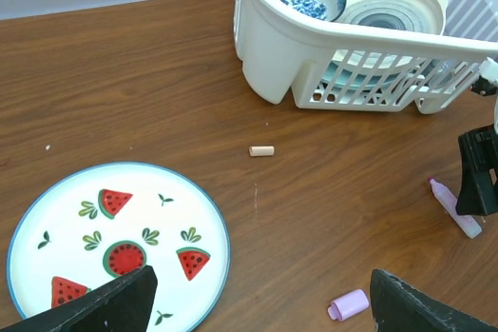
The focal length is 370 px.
State the distance between the gripper fingertips and the pale pink cap seen at [350, 303]. 28.1 cm, roughly.
I need to know which of the watermelon-print plate seen at [116, 218] and the white basket seen at [287, 48] is closer to the gripper fingertips. The watermelon-print plate — that one's closer.
